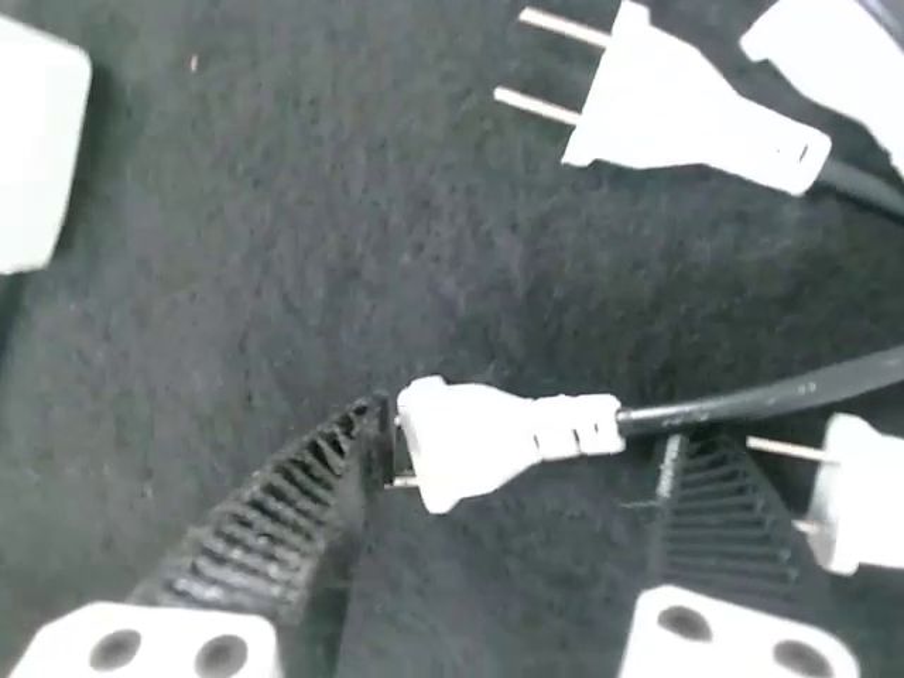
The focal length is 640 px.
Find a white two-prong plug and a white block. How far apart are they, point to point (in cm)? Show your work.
White two-prong plug: pixel (496, 442), depth ≈ 11.3 cm
White block: pixel (36, 140), depth ≈ 12.9 cm
Gap across the image ≈ 10.8 cm
Depth gap = 12.9 − 11.3 = 1.6 cm
Straight-line distance = √(gap across the image² + depth gap²) = √(10.8² + 1.6²) = 10.9 cm
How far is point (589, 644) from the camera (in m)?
0.123
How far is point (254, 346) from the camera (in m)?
0.136
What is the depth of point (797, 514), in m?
0.109
